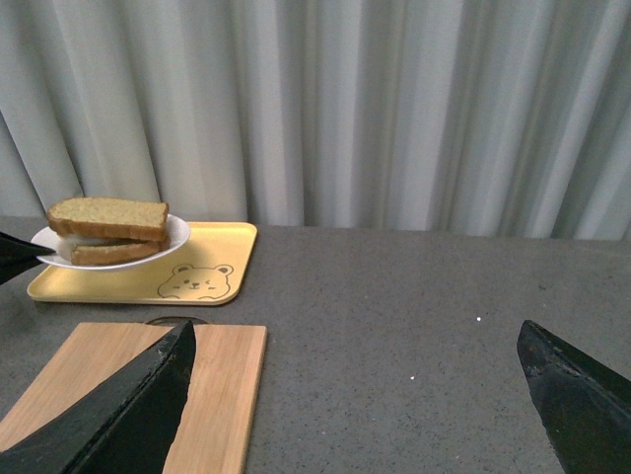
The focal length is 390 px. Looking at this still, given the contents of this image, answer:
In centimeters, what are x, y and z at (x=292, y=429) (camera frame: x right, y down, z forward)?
(-2.3, 18.2, 38.1)

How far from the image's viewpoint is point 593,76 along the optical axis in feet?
1.91

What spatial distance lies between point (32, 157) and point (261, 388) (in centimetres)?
60.5

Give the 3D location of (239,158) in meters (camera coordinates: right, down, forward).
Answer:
(-0.139, -0.150, 0.708)

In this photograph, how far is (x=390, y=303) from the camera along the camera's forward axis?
0.55 meters

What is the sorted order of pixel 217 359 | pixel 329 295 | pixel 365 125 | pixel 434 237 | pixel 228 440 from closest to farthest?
pixel 228 440
pixel 217 359
pixel 329 295
pixel 365 125
pixel 434 237

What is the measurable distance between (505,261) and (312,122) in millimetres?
402

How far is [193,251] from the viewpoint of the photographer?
667mm

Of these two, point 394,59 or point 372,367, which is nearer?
point 372,367

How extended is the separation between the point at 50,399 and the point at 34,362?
0.09 meters

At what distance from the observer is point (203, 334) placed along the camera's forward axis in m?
0.48

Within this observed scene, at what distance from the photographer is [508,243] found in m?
0.70

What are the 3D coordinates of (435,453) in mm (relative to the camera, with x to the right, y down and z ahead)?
(110, 196, 360)

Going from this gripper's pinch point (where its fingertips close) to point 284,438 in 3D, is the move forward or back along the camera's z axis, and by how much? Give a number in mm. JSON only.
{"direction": "forward", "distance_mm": 272}

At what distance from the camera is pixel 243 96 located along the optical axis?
26.02 inches

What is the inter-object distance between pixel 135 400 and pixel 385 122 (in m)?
0.67

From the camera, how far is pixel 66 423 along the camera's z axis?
0.214ft

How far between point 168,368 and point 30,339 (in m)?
0.53

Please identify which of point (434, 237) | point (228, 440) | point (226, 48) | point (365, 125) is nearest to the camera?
point (228, 440)

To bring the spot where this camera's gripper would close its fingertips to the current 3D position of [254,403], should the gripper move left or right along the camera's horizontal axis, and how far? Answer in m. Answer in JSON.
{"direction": "left", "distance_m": 0.070}

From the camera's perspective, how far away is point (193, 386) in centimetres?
40.7

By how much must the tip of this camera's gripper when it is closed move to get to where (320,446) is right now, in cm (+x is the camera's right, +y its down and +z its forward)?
(-0.3, 16.9, 26.5)

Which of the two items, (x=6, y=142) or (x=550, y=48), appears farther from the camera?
(x=6, y=142)

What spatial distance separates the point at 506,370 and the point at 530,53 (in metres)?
0.45

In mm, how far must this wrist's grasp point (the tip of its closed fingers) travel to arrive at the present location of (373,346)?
396

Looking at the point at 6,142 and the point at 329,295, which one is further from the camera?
the point at 6,142

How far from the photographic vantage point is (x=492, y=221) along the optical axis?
721 mm
